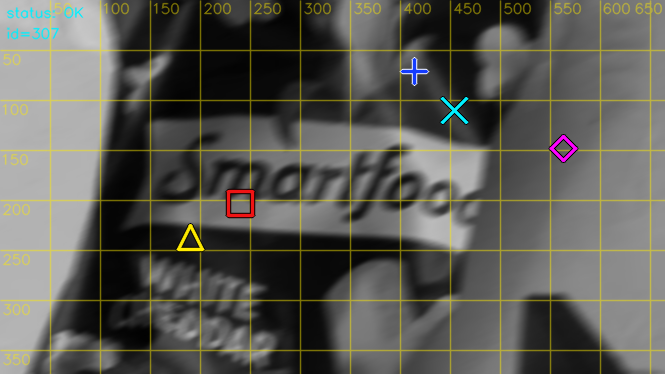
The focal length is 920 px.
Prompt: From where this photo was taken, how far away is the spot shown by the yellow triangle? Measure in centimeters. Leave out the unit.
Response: 20.8

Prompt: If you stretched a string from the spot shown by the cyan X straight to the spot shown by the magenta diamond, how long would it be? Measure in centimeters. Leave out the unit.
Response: 7.7

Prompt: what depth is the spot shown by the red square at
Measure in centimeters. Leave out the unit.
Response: 20.9

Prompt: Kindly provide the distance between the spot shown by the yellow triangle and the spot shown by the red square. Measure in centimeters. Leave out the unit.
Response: 1.4

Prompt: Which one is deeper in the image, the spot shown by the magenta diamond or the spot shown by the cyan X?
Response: spot shown by the magenta diamond

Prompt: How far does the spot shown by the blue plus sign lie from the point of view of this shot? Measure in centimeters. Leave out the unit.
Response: 21.1

